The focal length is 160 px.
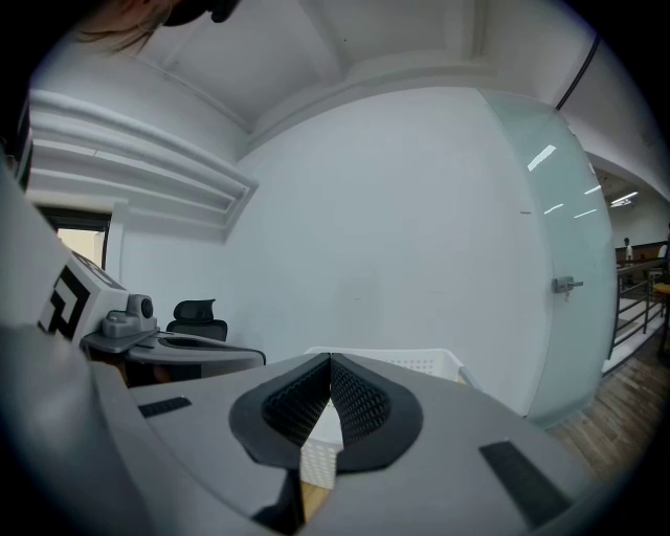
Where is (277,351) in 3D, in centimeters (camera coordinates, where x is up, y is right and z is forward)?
(-59.6, -42.5, 109.1)

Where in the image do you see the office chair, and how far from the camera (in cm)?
(195,311), 83.4 cm

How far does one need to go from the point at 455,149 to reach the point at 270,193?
4.325 feet

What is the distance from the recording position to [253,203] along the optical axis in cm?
120.7

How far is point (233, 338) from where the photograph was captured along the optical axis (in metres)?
1.30

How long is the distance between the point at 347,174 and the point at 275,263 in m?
0.77

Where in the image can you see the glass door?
(572, 262)

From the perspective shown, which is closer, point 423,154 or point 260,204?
point 423,154

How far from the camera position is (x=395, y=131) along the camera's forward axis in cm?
78.1

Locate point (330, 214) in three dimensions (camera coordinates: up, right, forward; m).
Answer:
(0.362, -0.024, 0.942)

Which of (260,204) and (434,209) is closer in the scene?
(434,209)

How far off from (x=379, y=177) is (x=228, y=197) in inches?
52.51

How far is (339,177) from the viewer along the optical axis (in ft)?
3.02

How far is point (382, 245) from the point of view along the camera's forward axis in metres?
0.83

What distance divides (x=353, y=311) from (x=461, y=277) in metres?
0.60

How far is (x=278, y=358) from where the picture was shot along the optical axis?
42.88 inches

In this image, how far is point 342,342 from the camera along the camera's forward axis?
901mm

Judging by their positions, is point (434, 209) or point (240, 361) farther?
point (434, 209)

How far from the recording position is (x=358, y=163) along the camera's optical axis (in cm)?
87.3
